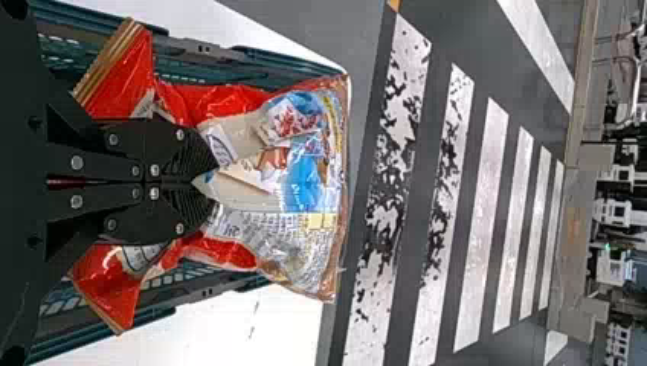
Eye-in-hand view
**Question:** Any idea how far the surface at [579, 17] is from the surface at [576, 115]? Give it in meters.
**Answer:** 1.490

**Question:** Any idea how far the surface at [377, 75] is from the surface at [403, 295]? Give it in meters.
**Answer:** 1.395

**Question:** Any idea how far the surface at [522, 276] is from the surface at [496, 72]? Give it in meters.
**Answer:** 2.546

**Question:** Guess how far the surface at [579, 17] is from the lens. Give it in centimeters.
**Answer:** 505.2

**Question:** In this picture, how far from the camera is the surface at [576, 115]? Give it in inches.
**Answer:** 203.2

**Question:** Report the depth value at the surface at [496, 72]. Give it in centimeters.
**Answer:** 295.6

